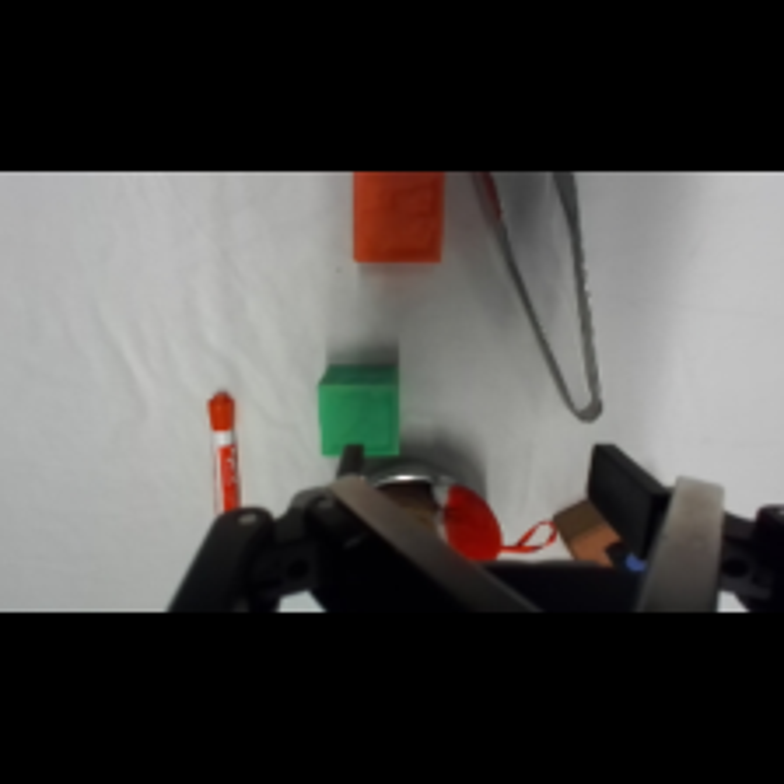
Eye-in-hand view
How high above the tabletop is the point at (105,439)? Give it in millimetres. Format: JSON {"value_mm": 0}
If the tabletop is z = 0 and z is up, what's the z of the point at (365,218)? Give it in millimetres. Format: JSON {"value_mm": 49}
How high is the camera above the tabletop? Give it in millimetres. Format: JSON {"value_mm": 334}
